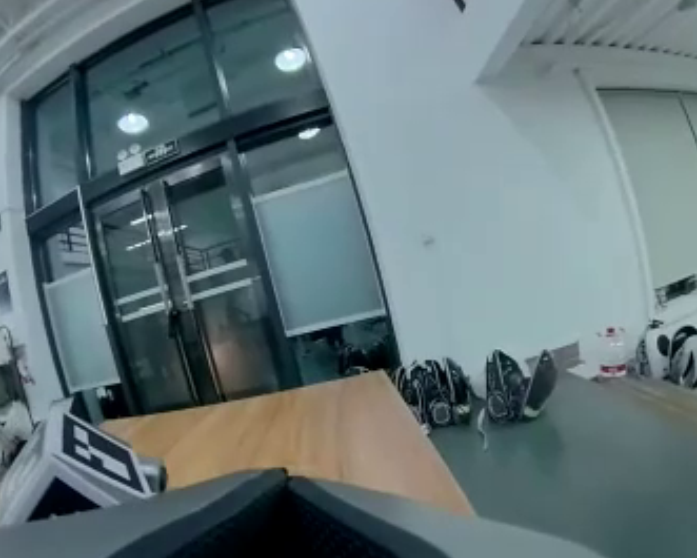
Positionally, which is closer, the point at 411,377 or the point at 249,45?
the point at 411,377

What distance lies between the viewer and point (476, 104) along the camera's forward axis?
7.423ft

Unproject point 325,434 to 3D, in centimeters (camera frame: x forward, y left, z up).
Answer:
(54.8, 3.7, -28.9)

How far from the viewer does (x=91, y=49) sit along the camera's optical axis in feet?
7.836

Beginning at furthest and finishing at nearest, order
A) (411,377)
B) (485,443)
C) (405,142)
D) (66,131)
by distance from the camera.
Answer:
(66,131)
(405,142)
(411,377)
(485,443)

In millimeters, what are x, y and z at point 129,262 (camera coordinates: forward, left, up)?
(2419, 1917, 194)

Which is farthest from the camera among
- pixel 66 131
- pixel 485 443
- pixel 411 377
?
pixel 66 131

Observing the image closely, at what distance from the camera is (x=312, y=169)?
8.250 feet

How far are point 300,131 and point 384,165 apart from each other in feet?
2.618

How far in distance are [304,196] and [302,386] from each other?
1541mm

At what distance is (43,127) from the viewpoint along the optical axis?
2494 millimetres

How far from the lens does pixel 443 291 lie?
2241 mm

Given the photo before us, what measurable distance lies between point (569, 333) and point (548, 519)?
1667 mm

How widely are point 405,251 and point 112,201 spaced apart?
256.4 centimetres

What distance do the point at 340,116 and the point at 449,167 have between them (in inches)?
33.83

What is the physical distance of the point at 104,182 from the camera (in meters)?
2.350

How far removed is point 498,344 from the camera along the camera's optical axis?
7.352 ft

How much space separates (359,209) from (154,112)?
7.051 feet

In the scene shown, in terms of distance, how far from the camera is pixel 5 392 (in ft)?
5.998

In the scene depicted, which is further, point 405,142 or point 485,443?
point 405,142

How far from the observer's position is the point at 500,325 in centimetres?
224.3

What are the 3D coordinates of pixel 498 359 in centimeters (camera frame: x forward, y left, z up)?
(184.8, -91.6, -46.3)

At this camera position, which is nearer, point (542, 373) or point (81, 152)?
point (542, 373)
